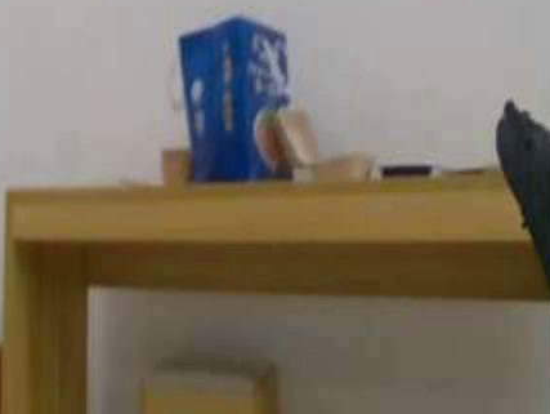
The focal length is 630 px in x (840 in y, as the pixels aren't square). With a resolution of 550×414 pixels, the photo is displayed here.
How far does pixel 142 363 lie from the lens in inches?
78.81

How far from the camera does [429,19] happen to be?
1822 mm

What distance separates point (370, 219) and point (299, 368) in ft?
1.962

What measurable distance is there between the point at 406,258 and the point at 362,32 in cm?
53.8

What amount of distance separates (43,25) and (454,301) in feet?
5.008

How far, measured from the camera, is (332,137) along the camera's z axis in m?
1.885

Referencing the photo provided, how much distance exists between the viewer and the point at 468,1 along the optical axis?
5.897 feet

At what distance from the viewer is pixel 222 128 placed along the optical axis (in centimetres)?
156.8

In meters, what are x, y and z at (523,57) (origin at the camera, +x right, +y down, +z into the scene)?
(0.660, -0.306, 1.758)

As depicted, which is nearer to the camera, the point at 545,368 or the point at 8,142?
the point at 545,368

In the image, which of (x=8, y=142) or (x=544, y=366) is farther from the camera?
(x=8, y=142)

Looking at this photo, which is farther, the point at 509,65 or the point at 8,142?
the point at 8,142

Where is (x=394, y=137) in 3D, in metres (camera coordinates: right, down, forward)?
(0.335, -0.153, 1.845)

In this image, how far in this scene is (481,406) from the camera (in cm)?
174.9

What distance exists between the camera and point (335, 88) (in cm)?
188.9

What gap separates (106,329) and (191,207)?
732mm

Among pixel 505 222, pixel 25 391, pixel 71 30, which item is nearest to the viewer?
pixel 505 222

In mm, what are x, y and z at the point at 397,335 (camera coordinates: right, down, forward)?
(329, 263, 1810)

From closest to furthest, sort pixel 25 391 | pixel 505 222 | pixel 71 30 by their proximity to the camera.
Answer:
1. pixel 505 222
2. pixel 25 391
3. pixel 71 30

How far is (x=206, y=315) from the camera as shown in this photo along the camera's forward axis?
195.3 cm

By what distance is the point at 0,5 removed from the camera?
2.212m

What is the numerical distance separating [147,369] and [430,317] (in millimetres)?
866

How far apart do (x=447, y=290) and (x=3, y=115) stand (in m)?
1.569
